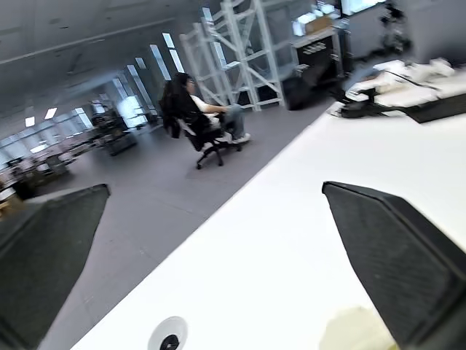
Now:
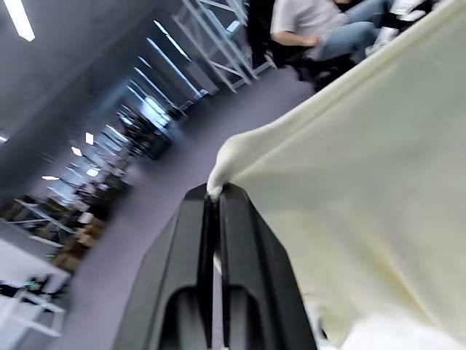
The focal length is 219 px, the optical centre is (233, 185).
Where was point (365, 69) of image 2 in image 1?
moved
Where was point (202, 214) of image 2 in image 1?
on the gripper
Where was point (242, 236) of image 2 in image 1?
on the gripper
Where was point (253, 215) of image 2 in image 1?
on the gripper
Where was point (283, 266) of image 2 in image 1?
on the gripper
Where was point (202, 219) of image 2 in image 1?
on the gripper
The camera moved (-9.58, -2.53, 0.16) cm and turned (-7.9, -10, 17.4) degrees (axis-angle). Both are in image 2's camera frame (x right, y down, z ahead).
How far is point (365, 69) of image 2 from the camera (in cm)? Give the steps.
Same point in image 1: it moved, so can't triangulate
Depth ≈ 9.0 cm
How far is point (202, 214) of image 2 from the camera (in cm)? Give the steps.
Same point in image 1: it moves with the camera, so can't triangulate
Depth ≈ 7.1 cm
